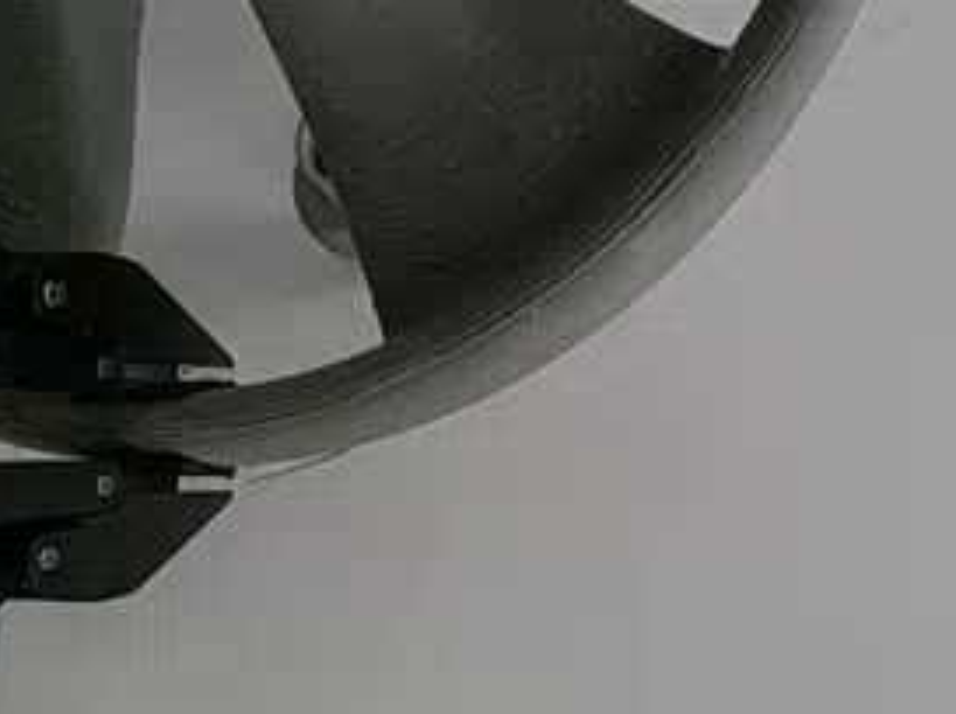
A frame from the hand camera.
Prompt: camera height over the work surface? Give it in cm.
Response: 38.3 cm

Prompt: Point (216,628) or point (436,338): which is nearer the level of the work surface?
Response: point (216,628)

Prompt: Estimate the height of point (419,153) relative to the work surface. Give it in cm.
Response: 24.2 cm

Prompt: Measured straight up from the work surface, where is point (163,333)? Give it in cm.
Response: 25.5 cm

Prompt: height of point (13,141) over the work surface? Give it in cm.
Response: 23.8 cm

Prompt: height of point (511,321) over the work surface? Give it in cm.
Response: 26.5 cm

